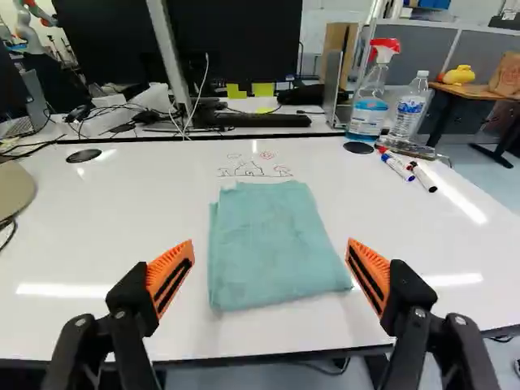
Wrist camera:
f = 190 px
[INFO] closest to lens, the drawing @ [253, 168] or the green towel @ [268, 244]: green towel
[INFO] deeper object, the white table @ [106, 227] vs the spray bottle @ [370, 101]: spray bottle
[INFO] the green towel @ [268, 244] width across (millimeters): 193
